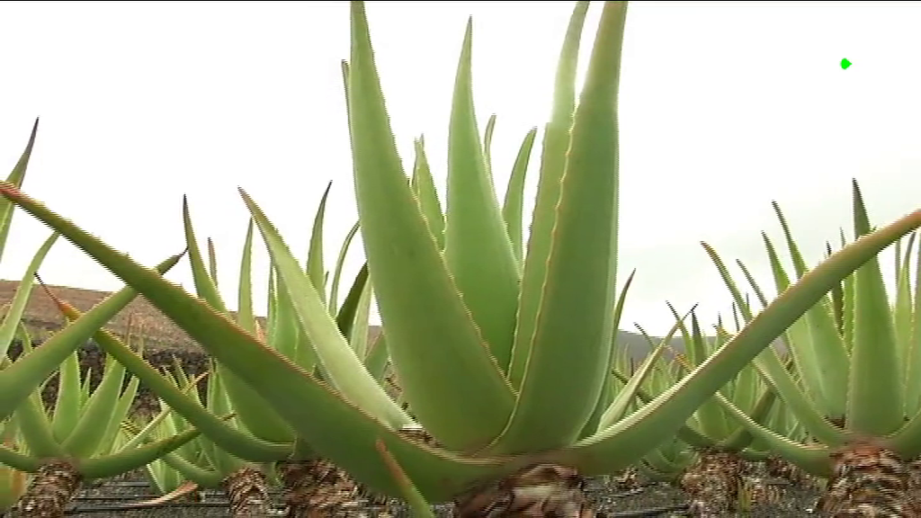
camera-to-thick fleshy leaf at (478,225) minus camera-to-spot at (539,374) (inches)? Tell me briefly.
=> 6 in farther.
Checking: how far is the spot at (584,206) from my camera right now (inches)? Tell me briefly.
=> Roughly 38 in.
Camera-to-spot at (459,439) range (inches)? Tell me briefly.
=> Its depth is about 40 in.
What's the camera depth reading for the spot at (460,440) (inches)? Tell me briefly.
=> Roughly 40 in.
